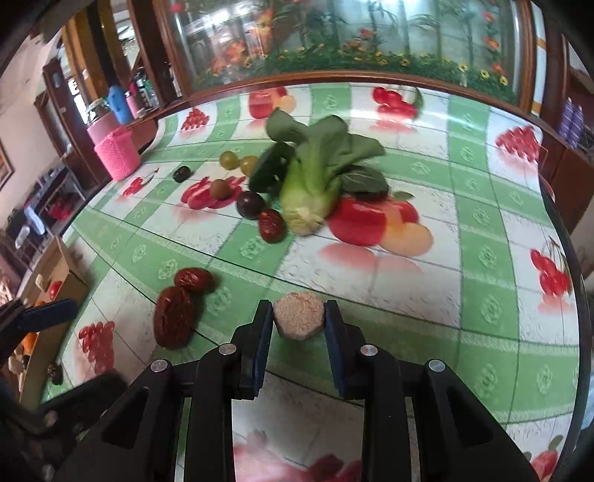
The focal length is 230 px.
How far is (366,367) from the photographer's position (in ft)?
0.230

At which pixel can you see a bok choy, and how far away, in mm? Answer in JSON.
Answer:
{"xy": [315, 177], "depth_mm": 168}

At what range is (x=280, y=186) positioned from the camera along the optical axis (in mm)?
197

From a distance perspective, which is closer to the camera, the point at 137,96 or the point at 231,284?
the point at 231,284

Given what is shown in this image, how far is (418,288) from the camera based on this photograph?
0.446ft

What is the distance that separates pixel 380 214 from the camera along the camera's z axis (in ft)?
0.600

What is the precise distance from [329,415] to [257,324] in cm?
6.7

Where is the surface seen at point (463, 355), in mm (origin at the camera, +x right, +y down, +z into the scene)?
(104, 66, 101)

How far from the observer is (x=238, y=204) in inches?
7.74

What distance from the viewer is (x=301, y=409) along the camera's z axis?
0.337ft

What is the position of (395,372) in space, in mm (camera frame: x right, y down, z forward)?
(33, 42, 62)

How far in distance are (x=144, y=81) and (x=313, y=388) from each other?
1929mm

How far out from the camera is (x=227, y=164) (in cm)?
26.2

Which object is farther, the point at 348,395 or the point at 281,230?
the point at 281,230

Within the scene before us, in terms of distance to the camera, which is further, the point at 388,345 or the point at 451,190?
the point at 451,190

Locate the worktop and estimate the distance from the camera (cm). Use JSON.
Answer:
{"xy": [463, 237], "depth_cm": 15.3}

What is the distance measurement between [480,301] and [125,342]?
0.906 feet

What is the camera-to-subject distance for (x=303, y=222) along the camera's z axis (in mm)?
166

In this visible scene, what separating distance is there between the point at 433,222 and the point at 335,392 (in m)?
0.153
